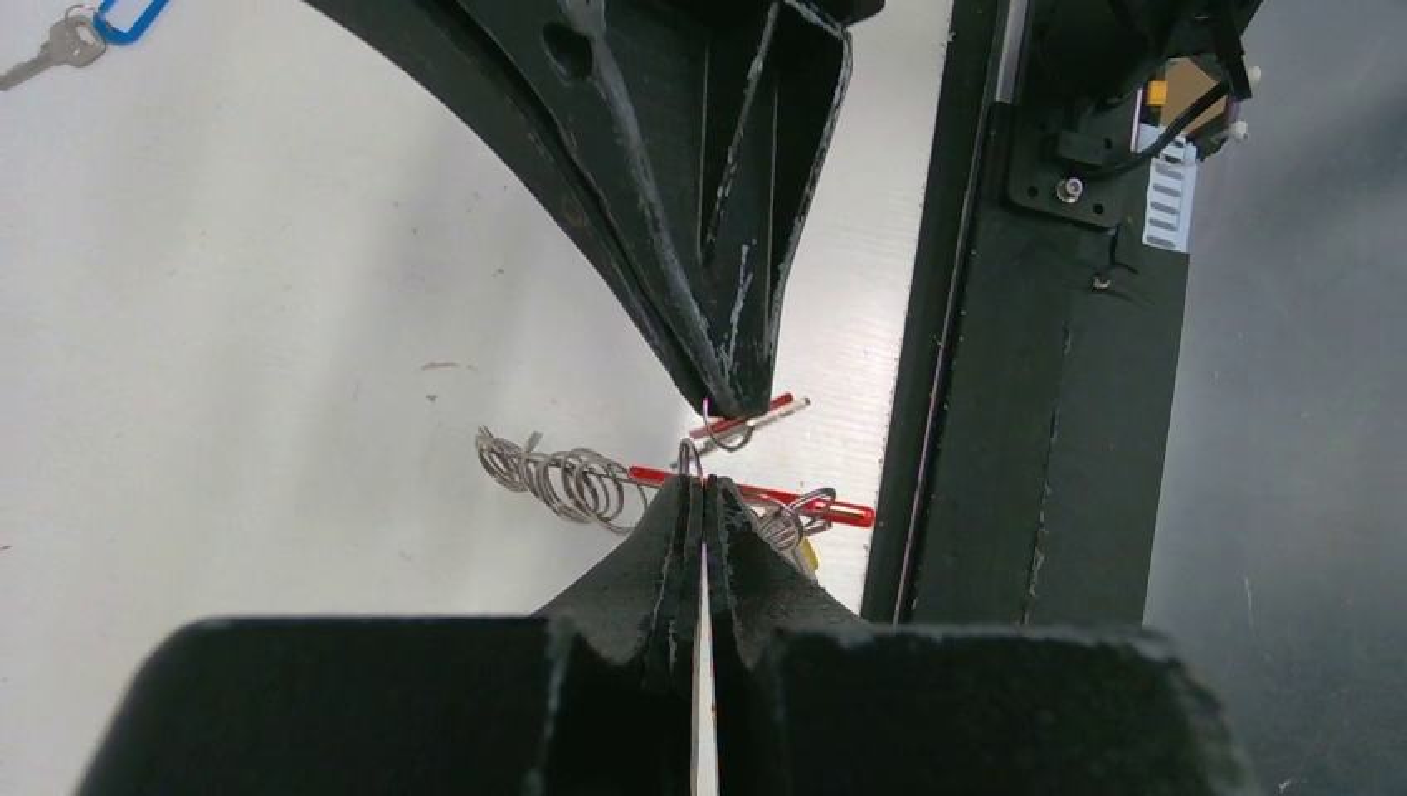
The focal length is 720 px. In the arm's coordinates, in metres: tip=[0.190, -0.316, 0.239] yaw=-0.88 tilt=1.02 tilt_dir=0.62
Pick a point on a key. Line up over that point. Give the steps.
Key: at (75, 45)
Where the gripper would land: (663, 499)
Gap right in the picture ≈ -0.298 m
Gap up in the picture ≈ 0.222 m
Picture right, in the arm's axes = (cos(yaw), sin(yaw)) = (cos(-0.88), sin(-0.88)) = (0.637, -0.771)
Picture up, in the arm's axes = (-sin(yaw), cos(yaw)) = (0.771, 0.637)
Move = gap right · picture right + gap up · picture up = -0.298 · (0.637, -0.771) + 0.222 · (0.771, 0.637) = (-0.019, 0.371) m
New position = tip + move = (0.190, -0.316) + (-0.019, 0.371) = (0.171, 0.055) m
Distance to move = √((-0.019)² + 0.371²) = 0.371 m
Already lined up (within 0.02 m)? 0.371 ≥ 0.02, so no
